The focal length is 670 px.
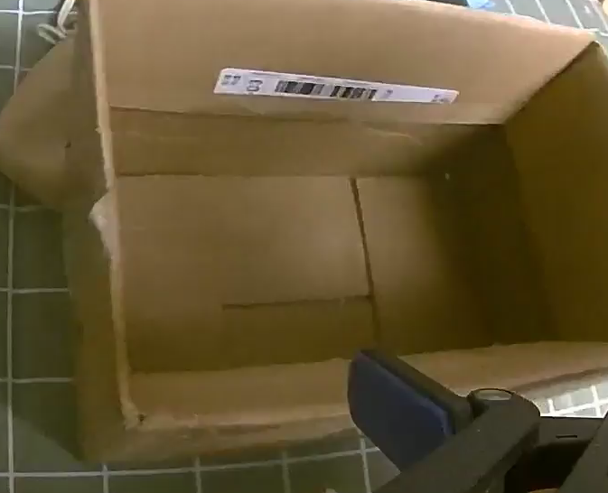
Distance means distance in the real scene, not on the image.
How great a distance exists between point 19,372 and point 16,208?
9.7cm

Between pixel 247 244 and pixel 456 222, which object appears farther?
pixel 456 222

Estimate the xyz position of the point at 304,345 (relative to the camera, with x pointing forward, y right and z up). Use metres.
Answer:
(0.381, 0.001, -0.056)

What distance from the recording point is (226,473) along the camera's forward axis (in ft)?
1.137

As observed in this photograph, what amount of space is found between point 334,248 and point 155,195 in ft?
0.369

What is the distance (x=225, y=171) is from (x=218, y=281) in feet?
0.214

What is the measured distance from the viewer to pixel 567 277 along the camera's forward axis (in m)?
0.366

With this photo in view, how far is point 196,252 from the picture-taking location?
1.232ft

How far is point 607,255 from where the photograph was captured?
0.338m

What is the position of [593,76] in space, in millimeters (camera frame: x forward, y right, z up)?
(332, 161, 86)

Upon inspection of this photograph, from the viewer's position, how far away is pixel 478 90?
35.8 centimetres

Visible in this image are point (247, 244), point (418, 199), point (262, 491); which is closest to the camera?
point (262, 491)

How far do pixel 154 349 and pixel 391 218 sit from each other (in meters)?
0.174

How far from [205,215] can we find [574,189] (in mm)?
213

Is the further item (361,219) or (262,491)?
(361,219)

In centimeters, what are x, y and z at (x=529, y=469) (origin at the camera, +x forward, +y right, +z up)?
(9.4, 3.6, -3.3)

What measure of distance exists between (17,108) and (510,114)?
0.292 m

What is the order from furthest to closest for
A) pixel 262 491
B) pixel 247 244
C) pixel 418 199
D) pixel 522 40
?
1. pixel 418 199
2. pixel 247 244
3. pixel 262 491
4. pixel 522 40

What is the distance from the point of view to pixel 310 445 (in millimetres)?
368

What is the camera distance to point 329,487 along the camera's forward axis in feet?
1.196

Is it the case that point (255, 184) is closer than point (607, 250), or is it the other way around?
point (607, 250)

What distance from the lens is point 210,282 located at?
1.225 ft

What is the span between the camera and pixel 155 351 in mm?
349
